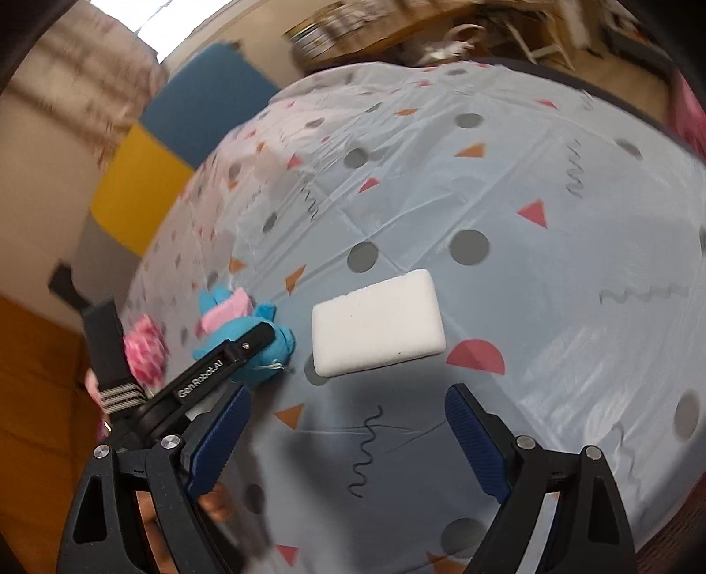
**Where is the pink plush located with respect to the camera? Answer as x, y, z in cm, with axes x right, y down, z forward.**
(-32.8, 6.6, 35.2)

